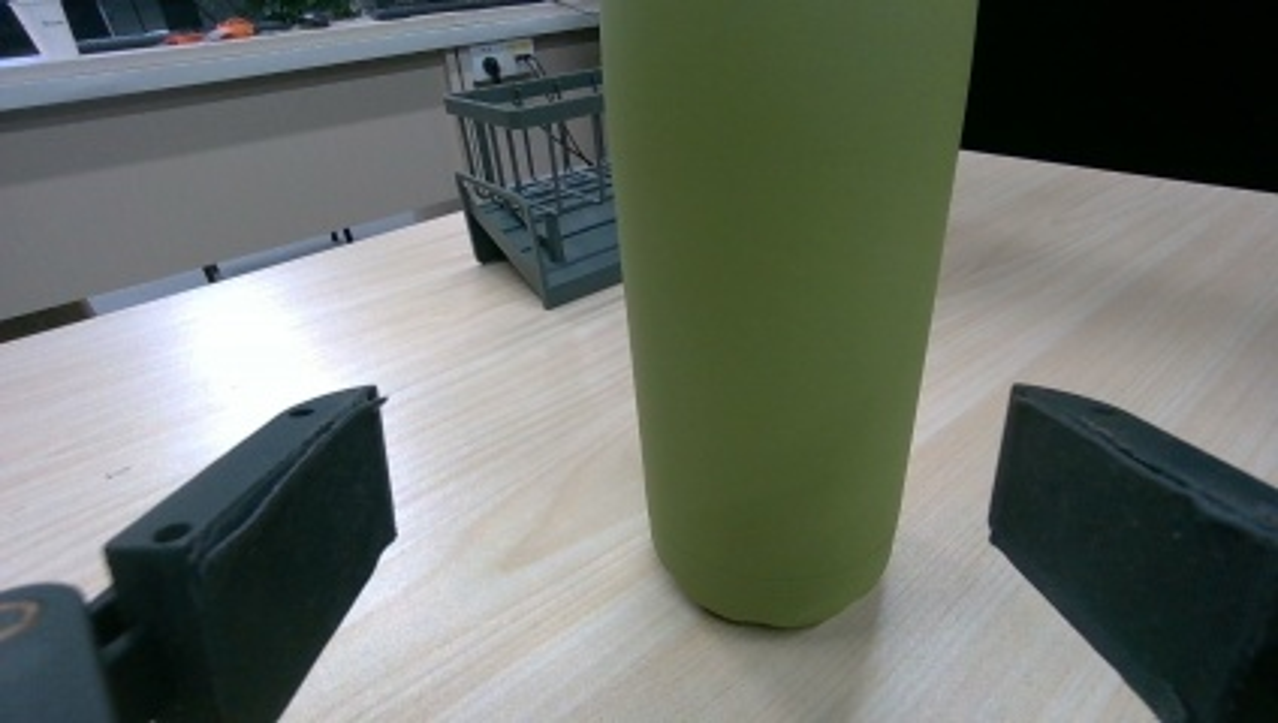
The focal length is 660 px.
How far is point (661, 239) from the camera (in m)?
0.13
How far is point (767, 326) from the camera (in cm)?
12.5
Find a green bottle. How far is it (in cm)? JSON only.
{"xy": [788, 100], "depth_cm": 10.4}
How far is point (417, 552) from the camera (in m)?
0.21
